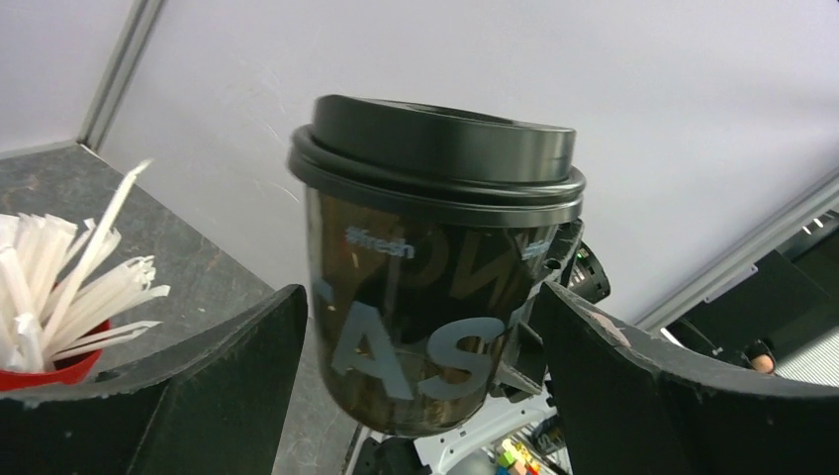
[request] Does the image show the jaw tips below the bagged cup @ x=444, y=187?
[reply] Yes.
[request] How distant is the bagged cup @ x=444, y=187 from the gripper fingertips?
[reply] Distance is 6cm.
